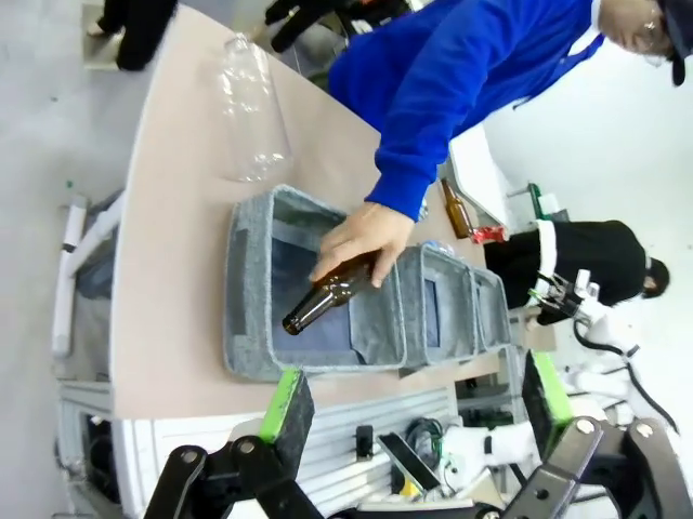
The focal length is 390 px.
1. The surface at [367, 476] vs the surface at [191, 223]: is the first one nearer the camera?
No.
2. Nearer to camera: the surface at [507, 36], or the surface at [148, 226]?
The surface at [148, 226].
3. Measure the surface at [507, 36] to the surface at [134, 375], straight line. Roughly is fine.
29 inches.
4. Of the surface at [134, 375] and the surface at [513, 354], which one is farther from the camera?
The surface at [513, 354].
